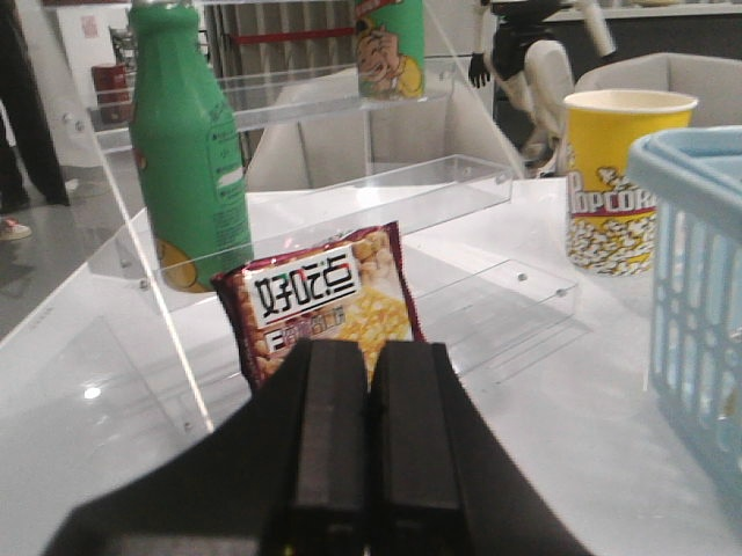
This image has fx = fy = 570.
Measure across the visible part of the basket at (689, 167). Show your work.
Real size ≈ 20.3 cm
Edges: (684, 129), (684, 439)
Apparent size = 439 − 129 = 310 px
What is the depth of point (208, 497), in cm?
6.5
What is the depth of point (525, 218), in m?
0.775
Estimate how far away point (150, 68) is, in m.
0.336
